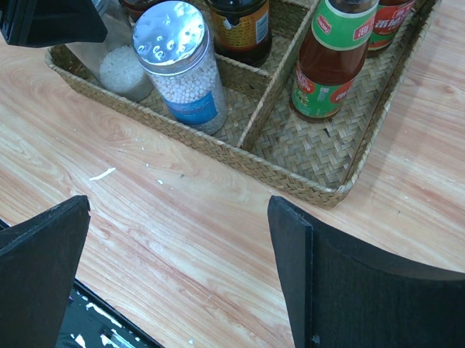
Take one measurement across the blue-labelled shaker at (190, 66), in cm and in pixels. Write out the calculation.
Real size ≈ 5.5 cm
Endpoints: (151, 81), (215, 57)
Apparent size = sqrt((215 - 151)^2 + (81 - 57)^2) = 68 px
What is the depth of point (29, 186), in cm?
40.6
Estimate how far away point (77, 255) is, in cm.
13.4
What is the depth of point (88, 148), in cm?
40.5
